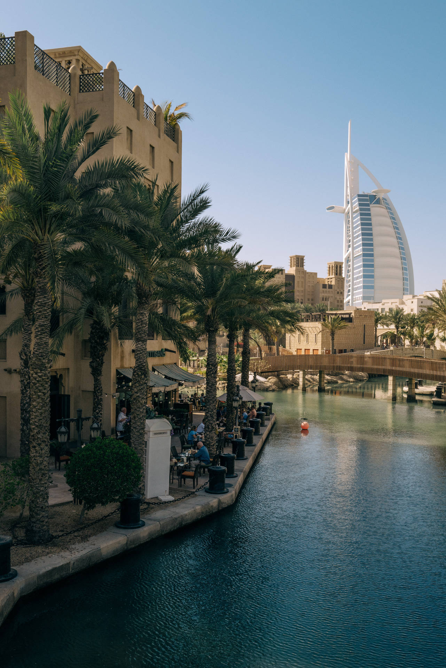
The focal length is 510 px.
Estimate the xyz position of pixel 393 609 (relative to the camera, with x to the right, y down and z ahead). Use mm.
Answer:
(3315, 5348, 10008)

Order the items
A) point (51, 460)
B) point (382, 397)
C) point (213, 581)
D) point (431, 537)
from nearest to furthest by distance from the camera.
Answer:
1. point (213, 581)
2. point (431, 537)
3. point (51, 460)
4. point (382, 397)

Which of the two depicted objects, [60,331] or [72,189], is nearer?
[72,189]

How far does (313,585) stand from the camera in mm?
10844

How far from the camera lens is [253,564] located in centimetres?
1187

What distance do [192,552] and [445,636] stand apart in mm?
5678

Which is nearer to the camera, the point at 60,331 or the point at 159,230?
the point at 159,230

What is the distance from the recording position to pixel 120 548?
1181 cm

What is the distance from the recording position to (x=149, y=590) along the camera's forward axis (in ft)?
34.0

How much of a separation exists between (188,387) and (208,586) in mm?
44370

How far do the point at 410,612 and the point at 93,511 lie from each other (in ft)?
26.9

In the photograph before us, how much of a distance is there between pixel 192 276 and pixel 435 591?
12.3 m

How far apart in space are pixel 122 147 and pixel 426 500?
818 inches

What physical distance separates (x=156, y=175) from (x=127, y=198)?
1855cm

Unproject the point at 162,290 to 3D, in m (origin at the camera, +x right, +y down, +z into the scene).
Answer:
(-2.26, -1.62, 19.09)

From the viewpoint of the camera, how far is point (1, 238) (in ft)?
40.2

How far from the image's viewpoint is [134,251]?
13227 mm

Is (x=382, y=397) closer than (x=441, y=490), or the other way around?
(x=441, y=490)

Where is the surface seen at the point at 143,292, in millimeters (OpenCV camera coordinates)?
(-2407, -1245, 15547)

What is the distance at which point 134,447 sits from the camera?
14.9 m

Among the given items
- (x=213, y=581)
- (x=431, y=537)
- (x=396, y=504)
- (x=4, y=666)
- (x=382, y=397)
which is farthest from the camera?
(x=382, y=397)

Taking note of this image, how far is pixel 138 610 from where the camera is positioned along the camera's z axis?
9.62m

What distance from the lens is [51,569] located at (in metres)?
10.1
